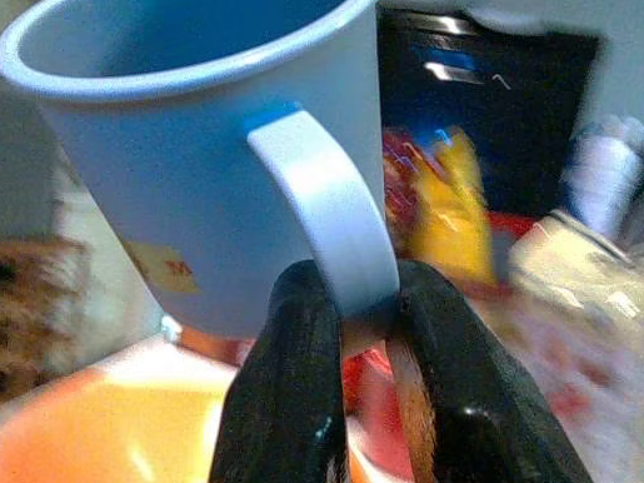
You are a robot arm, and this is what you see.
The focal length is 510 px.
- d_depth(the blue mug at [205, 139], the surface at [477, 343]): 2.0cm
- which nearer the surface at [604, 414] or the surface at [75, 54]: the surface at [75, 54]
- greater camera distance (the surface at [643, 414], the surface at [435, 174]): the surface at [435, 174]
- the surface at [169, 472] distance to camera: 30.8cm
